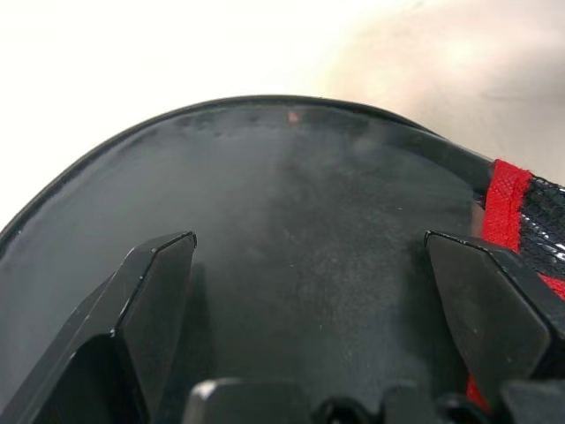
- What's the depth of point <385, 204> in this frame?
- About 4.9 inches.
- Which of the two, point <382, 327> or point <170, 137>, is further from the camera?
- Point <170, 137>.
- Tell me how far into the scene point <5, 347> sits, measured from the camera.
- About 3.8 inches.
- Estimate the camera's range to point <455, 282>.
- About 3.6 inches.
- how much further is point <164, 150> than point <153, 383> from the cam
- About 3.0 inches.
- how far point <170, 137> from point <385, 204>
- About 3.7 inches.
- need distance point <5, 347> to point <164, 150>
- About 3.4 inches.
